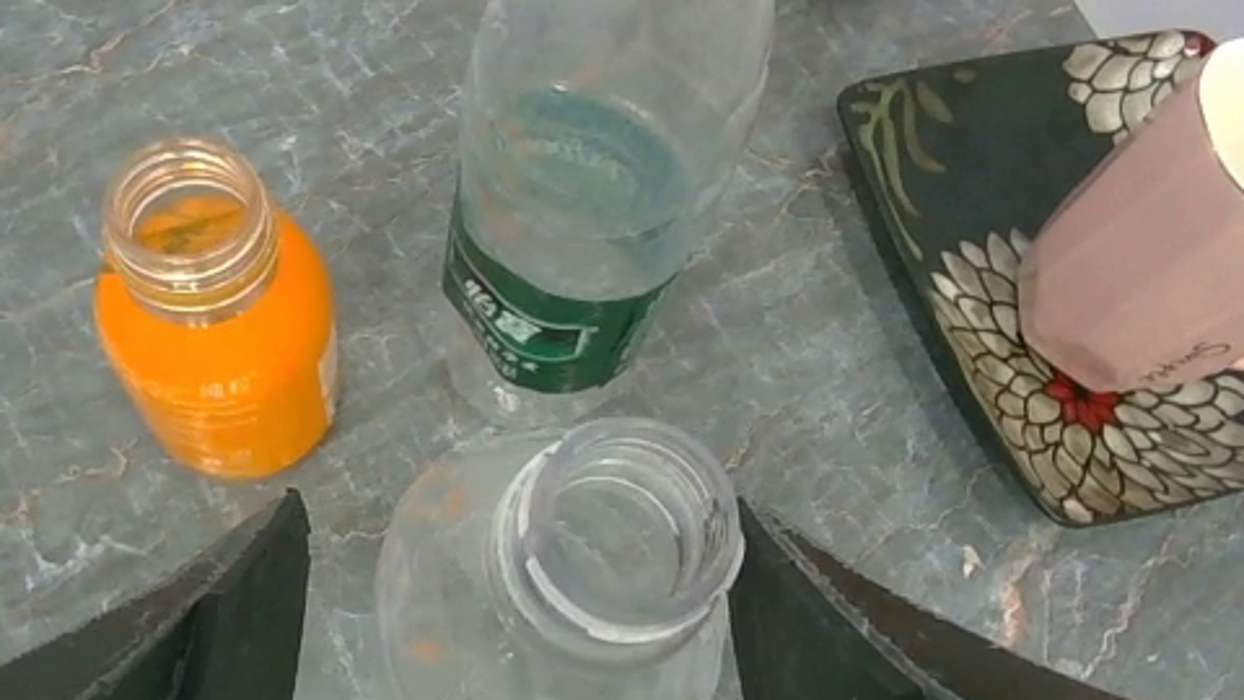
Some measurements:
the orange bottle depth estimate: 243 mm
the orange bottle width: 60 mm
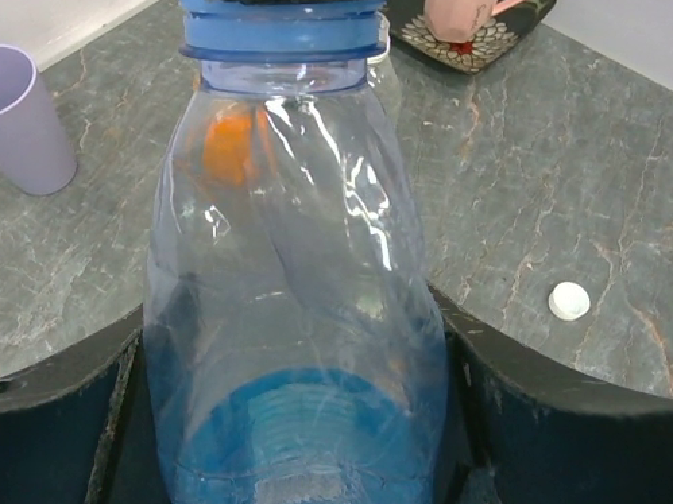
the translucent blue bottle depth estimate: 85 mm
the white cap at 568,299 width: 35 mm
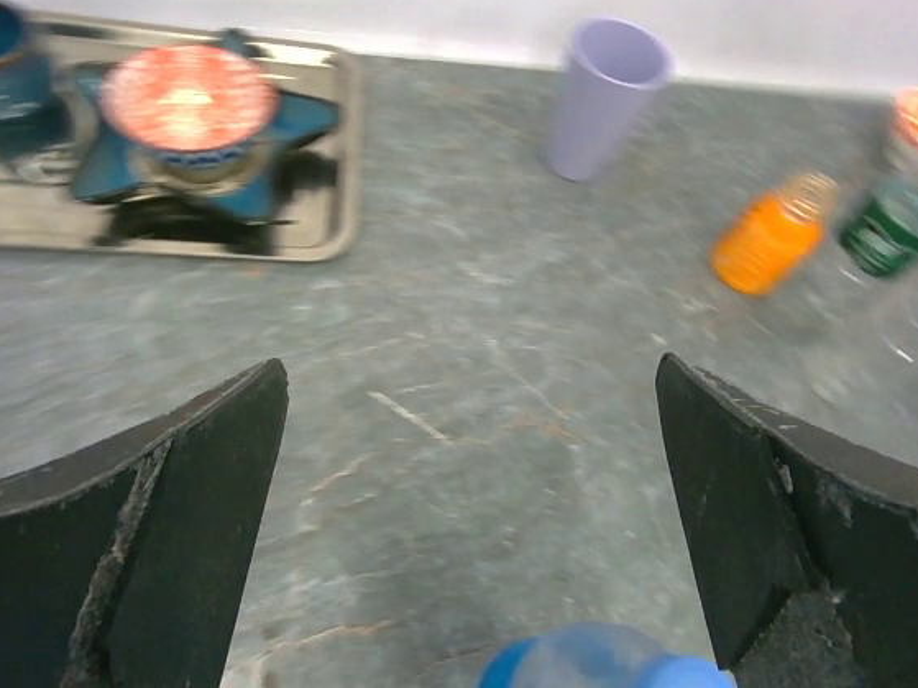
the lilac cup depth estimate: 522 mm
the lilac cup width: 75 mm
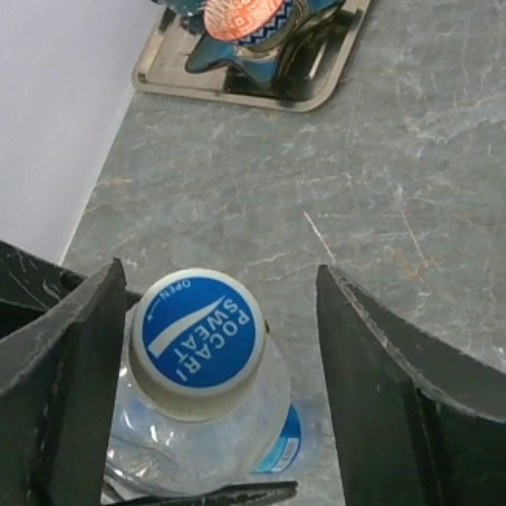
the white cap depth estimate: 131 mm
